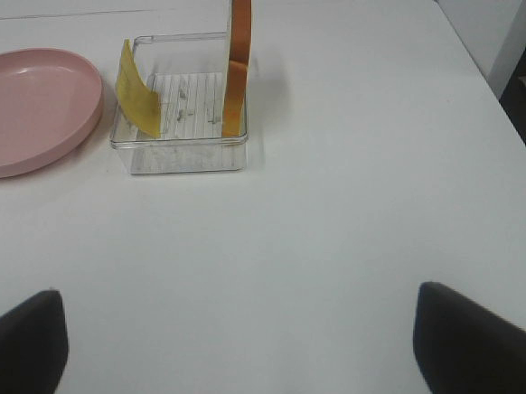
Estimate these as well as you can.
How far forward is the cheese @ (138, 95), measured from the fingertips along where the gripper points (m)? Tell me briefly.
Answer:
Approx. 0.407 metres.
Shift the hand to face the cheese @ (138, 95): how much over and up or down (m)? Answer in a sentence.
Answer:
0.099 metres to the left and 0.004 metres up should do it.
